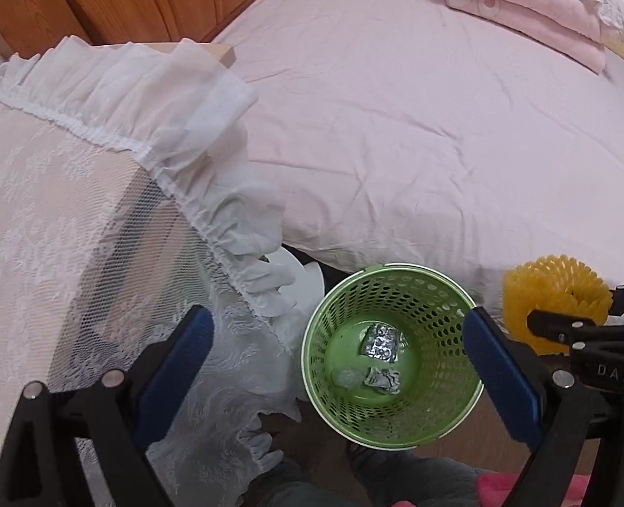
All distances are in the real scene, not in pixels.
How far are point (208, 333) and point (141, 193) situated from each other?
0.397 feet

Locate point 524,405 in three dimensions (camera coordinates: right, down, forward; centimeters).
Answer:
(5.5, 4.3, 6.6)

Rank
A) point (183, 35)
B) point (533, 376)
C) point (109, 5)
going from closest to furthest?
point (533, 376) < point (109, 5) < point (183, 35)

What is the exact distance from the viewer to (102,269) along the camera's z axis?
0.172 m

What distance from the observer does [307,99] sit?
601 mm

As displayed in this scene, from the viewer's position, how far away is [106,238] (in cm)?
17.1

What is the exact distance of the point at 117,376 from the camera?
7.5 cm

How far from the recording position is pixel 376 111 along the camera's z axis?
0.588m

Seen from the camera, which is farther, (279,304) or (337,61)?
(337,61)

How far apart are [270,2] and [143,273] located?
0.948m

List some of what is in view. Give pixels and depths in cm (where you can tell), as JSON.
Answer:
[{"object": "bed", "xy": [422, 120], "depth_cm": 58.1}, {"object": "green perforated bin", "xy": [391, 358], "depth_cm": 65.1}, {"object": "lace-covered table", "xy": [54, 252]}]

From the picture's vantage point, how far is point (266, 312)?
0.380m

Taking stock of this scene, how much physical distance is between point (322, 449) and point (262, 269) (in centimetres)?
76.8

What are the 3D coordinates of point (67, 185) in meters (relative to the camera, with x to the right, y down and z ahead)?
(-0.178, -0.043, 0.181)

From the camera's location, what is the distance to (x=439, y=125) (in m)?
0.577

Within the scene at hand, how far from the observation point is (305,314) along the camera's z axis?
481 millimetres

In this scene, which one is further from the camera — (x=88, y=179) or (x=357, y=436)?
(x=357, y=436)

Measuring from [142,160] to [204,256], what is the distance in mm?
101
